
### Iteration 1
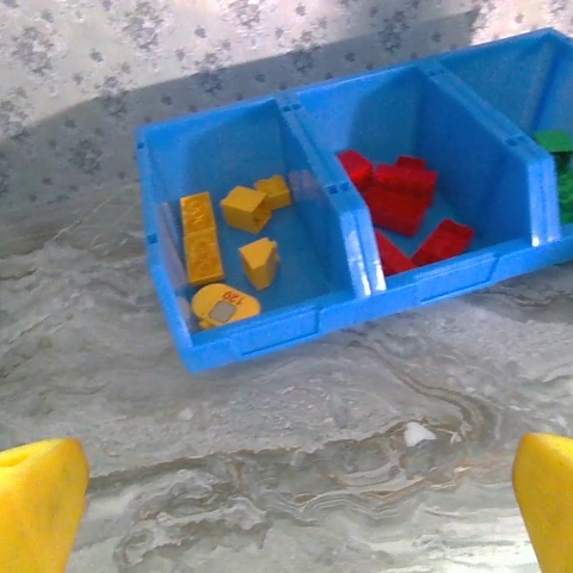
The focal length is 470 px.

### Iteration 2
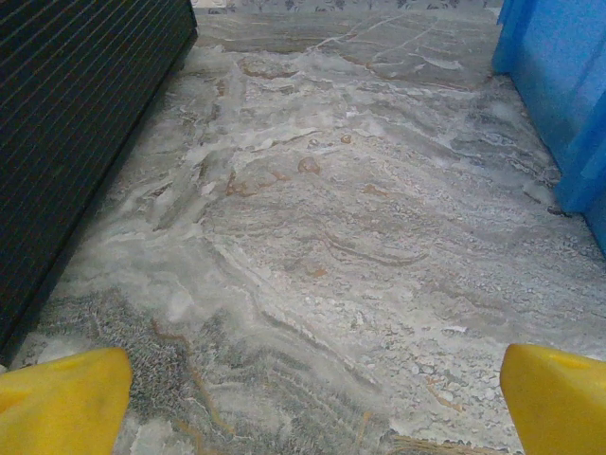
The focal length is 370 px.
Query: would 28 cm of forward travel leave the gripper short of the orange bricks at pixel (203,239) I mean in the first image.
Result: Yep.
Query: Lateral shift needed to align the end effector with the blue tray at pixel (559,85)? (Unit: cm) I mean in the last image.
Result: right: 13.8
